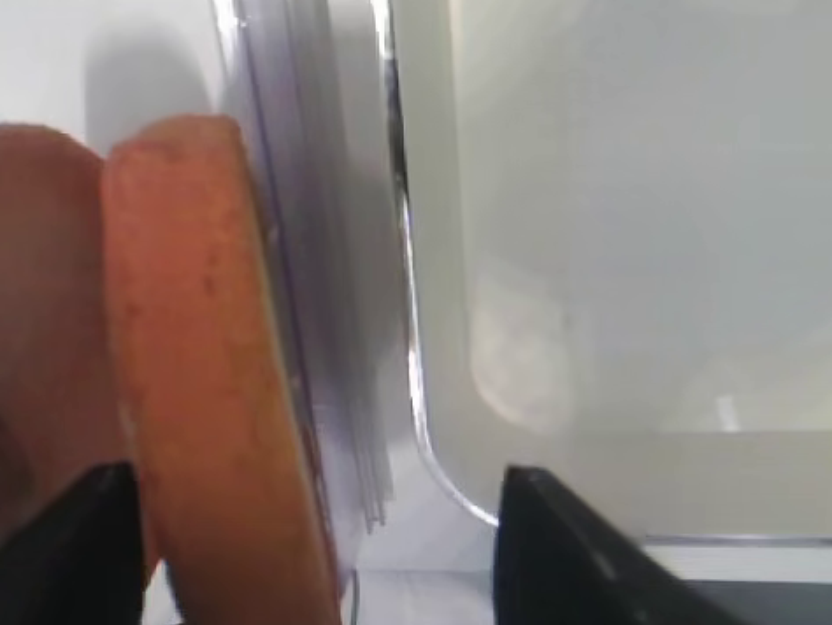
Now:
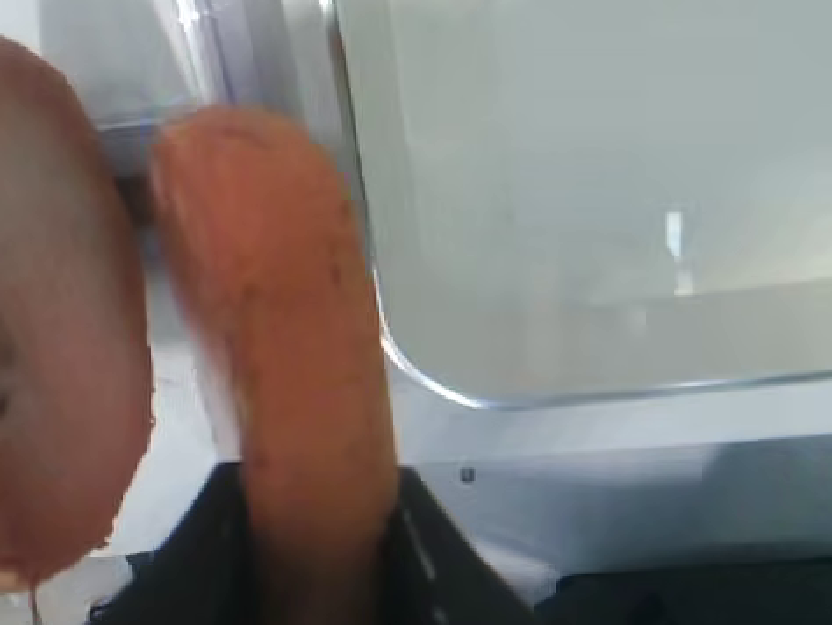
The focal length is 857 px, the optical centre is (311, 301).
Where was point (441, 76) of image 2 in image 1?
[503, 179]
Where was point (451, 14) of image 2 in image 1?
[520, 118]
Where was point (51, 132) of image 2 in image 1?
[87, 223]
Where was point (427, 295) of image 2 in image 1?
[471, 400]
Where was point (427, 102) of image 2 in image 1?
[486, 205]
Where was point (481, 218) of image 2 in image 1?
[535, 326]
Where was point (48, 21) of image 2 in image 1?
[92, 95]
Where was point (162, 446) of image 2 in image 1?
hidden
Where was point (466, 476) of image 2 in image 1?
hidden
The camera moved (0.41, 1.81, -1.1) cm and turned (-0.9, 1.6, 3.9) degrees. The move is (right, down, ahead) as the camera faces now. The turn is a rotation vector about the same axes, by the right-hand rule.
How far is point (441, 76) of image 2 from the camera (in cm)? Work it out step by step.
Match in image 1: (503, 179)
Lens distortion: small
With the camera's turn undone = (503, 179) rotated by (0.9, -1.6, -3.9) degrees = (469, 154)
Disparity in y = 154 - 76 = 78 px
Pixels from centre = 154 - 301 = -147 px
Depth = (focal length * move down - pixels from centre * move ahead) / disparity = (857 * 1.81 - (-147) * (-1.1)) / 78 = (1551.17 - 161.7) / 78 = 1389.47 / 78 = 17.8 cm
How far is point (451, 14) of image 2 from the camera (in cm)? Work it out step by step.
Match in image 1: (520, 118)
Lens distortion: small
With the camera's turn undone = (520, 118) rotated by (0.9, -1.6, -3.9) degrees = (482, 92)
Disparity in y = 92 - 14 = 78 px
Pixels from centre = 92 - 301 = -209 px
Depth = (focal length * move down - pixels from centre * move ahead) / disparity = (857 * 1.81 - (-209) * (-1.1)) / 78 = (1551.17 - 229.9) / 78 = 1321.27 / 78 = 16.9 cm
